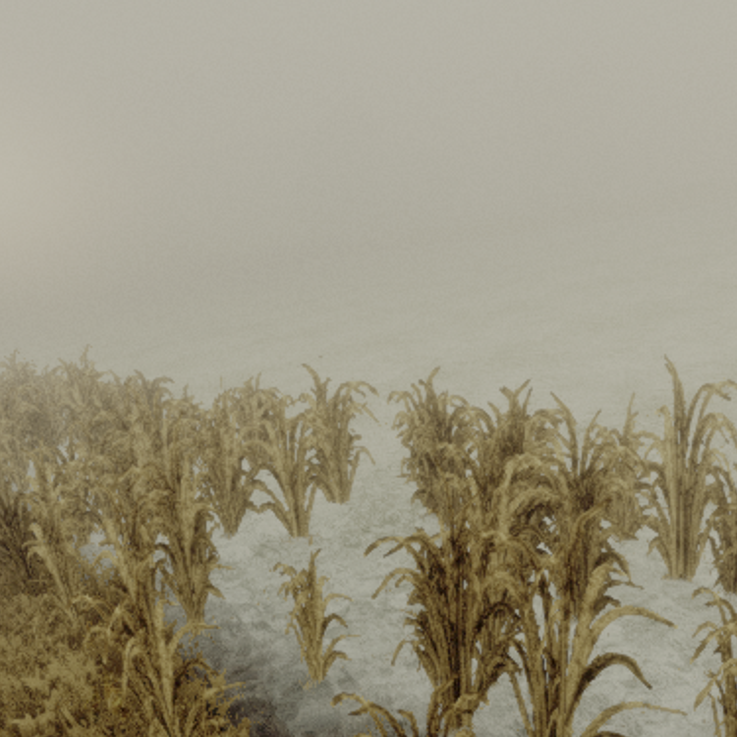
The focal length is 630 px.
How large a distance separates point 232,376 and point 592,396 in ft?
33.0

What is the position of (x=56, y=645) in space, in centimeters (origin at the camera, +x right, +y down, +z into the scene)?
(-267, 236, 483)

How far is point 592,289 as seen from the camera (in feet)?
80.0

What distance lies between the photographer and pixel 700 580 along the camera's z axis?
5901mm

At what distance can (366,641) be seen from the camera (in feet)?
17.5

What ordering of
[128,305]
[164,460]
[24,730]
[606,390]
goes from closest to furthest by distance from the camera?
[24,730] → [164,460] → [606,390] → [128,305]

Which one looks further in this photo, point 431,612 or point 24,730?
point 24,730

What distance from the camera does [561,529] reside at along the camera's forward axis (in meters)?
5.05

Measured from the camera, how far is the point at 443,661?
4033 mm

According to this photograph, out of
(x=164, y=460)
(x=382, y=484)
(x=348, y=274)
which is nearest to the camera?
(x=164, y=460)

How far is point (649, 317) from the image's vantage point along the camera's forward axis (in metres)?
18.1

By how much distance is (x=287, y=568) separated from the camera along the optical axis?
15.2 feet

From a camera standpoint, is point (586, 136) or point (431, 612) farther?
point (586, 136)

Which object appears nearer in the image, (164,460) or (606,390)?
(164,460)

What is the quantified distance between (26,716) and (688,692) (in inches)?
188

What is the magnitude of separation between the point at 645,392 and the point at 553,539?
7530mm

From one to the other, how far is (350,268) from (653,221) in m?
25.6

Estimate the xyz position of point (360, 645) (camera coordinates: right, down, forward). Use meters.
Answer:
(-0.08, 2.43, 5.26)

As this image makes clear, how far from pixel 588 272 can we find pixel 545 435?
24241 millimetres

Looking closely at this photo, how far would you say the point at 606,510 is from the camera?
5.30 m
